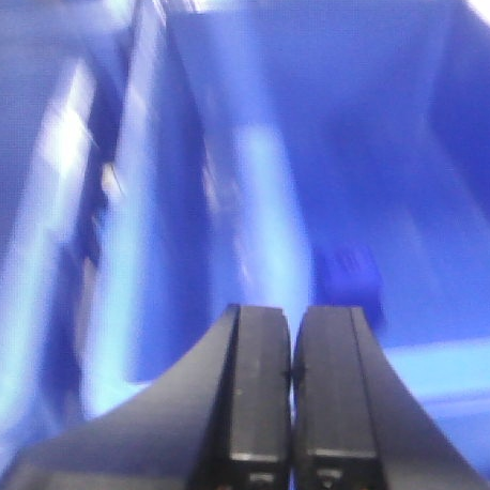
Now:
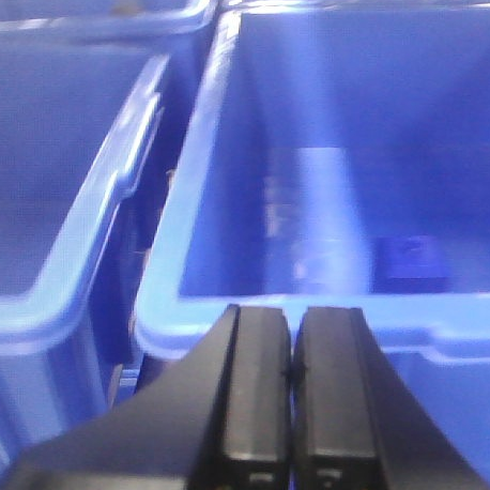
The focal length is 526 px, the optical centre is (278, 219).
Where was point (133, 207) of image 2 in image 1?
[69, 247]
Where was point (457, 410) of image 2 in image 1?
hidden
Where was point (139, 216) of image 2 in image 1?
[77, 252]
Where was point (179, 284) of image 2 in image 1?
[127, 359]
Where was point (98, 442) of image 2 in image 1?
on the gripper
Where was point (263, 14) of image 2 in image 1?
[188, 2]
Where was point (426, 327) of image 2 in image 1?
hidden
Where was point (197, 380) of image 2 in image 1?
on the gripper
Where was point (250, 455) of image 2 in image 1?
moved
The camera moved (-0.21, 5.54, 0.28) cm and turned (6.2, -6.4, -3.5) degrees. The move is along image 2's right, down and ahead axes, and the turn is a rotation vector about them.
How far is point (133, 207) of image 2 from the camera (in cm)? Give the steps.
Match in image 1: (69, 247)
Lens distortion: small
With the camera's turn undone = (69, 247) rotated by (-6.2, 6.4, 3.5) degrees = (130, 292)
Shift in y = 292 - 207 = 85 px
Pixels from centre = 292 - 219 = 73 px
Depth = (focal length * move down - pixels from centre * move ahead) / shift = (526 * 5.54 - 73 * 0.28) / 85 = (2914.04 - 20.44) / 85 = 2893.6 / 85 = 34.0 cm
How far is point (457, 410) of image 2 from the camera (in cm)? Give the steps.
Match in image 1: hidden, so can't triangulate
Estimated depth: about 23.8 cm
